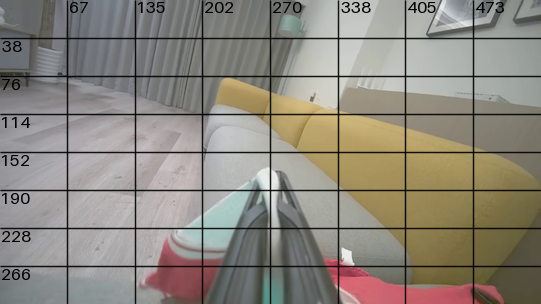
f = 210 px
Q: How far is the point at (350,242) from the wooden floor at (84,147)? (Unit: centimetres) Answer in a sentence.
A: distance from the point at (350,242) to the wooden floor at (84,147) is roughly 146 cm
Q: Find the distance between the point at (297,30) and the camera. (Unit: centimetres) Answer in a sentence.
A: The distance between the lens and the point at (297,30) is 273 cm.
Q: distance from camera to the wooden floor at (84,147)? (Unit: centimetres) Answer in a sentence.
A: By my estimate, the wooden floor at (84,147) is 116 cm from the camera.
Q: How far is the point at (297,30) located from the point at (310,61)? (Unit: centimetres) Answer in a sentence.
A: The point at (297,30) and the point at (310,61) are 61 cm apart.
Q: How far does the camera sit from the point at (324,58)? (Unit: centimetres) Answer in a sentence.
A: The distance between the lens and the point at (324,58) is 216 cm.
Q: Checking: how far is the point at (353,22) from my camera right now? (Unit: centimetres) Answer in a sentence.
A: The point at (353,22) appears at a camera distance of 179 cm.
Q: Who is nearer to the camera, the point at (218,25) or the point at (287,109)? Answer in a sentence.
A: Between the point at (218,25) and the point at (287,109), the one more in the foreground is the point at (287,109).
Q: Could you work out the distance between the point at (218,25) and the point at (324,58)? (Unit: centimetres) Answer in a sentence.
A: The direct distance between the point at (218,25) and the point at (324,58) works out to 179 cm.
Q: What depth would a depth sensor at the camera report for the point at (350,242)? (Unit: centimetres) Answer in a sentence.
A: The range from the camera to the point at (350,242) is 50 cm.
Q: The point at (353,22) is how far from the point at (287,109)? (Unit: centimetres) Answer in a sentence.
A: As the crow flies, the point at (287,109) to the point at (353,22) is 96 cm.
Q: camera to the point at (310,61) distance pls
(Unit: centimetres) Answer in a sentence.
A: From the lens, the point at (310,61) is about 247 cm away.
